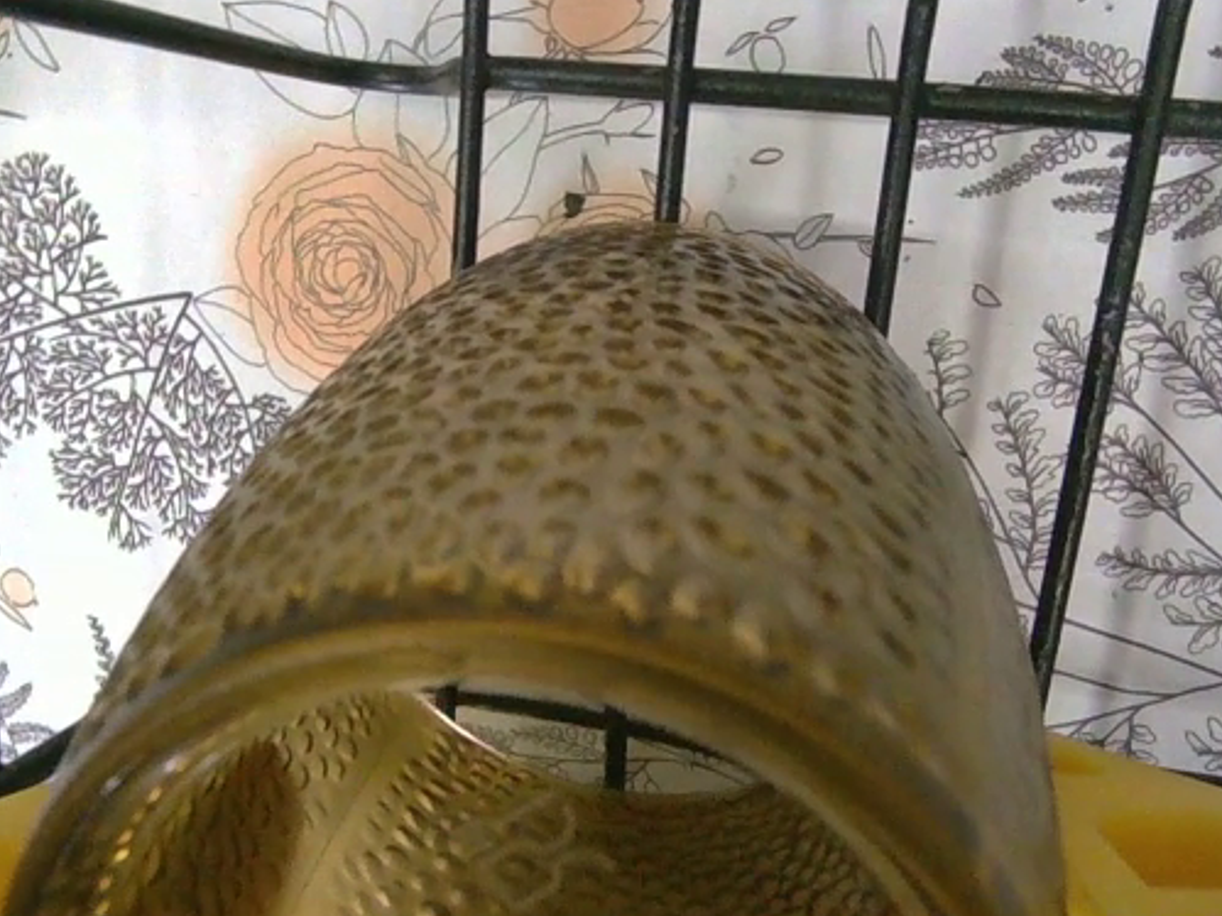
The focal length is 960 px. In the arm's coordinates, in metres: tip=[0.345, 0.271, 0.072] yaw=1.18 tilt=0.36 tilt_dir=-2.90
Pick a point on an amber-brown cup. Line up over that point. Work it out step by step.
Amber-brown cup: pixel (630, 471)
Where the gripper would land: (672, 581)
Offset right in the picture ≈ 0.009 m (as if seen from straight overhead; perspective puts the point's pixel left of the landing spot)
Offset up in the picture ≈ 0.037 m
Picture right, in the arm's axes = (cos(yaw), sin(yaw)) = (cos(1.18), sin(1.18)) = (0.381, 0.925)
Picture up, in the arm's axes = (-sin(yaw), cos(yaw)) = (-0.925, 0.381)
Move = offset right × picture right + offset up × picture up = 0.009 × (0.381, 0.925) + 0.037 × (-0.925, 0.381) = (-0.031, 0.022) m
Goal = tip + move = (0.345, 0.271) + (-0.031, 0.022) = (0.314, 0.293) m
Distance to move = √((-0.031)² + 0.022²) = 0.038 m
Lined up already (within 0.02 m)? 0.038 ≥ 0.02, so no
